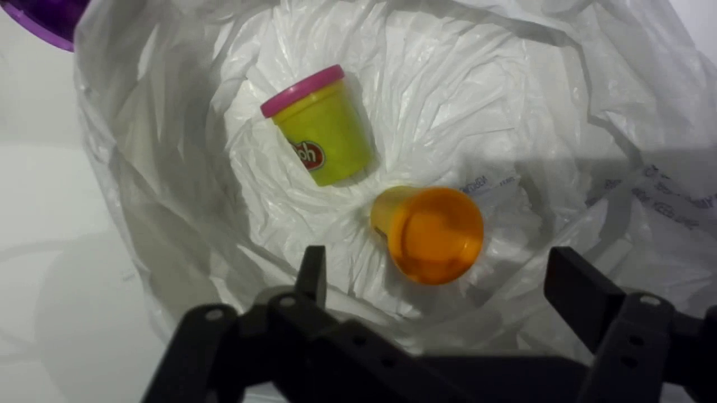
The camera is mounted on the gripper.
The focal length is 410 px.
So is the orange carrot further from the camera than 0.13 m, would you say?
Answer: not in view
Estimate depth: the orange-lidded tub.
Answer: 0.204 m
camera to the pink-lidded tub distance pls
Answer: 0.216 m
